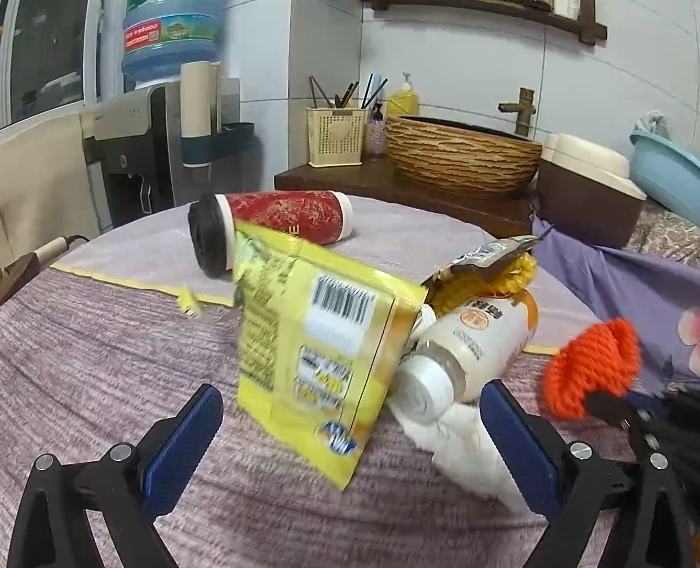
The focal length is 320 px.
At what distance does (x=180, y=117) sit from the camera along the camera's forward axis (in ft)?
1.801

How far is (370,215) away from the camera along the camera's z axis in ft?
1.590

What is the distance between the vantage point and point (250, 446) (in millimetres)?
175

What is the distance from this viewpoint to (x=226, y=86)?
0.659m

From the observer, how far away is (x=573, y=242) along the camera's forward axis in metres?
0.487

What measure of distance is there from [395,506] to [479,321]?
0.127 metres

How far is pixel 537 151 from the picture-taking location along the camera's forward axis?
550 millimetres

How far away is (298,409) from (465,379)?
101 mm

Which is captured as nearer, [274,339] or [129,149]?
[274,339]

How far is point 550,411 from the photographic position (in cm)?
20.1

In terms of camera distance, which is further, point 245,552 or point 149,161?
point 149,161

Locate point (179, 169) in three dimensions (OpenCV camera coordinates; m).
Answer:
(-0.377, -0.257, 0.610)

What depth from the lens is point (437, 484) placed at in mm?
160

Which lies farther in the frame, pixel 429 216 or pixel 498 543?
pixel 429 216

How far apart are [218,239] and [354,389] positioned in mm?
212

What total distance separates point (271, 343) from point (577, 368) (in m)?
0.194

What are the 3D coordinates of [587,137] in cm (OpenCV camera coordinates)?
(72.3, -45.4, 70.7)

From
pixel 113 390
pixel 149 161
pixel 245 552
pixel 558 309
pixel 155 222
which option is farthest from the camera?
pixel 149 161

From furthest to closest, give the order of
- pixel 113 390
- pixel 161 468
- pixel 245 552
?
1. pixel 113 390
2. pixel 245 552
3. pixel 161 468

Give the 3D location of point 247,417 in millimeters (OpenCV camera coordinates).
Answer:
(-68, 88, 193)

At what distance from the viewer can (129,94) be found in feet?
1.619

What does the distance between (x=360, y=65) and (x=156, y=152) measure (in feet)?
2.373

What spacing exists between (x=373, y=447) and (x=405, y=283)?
11.5cm
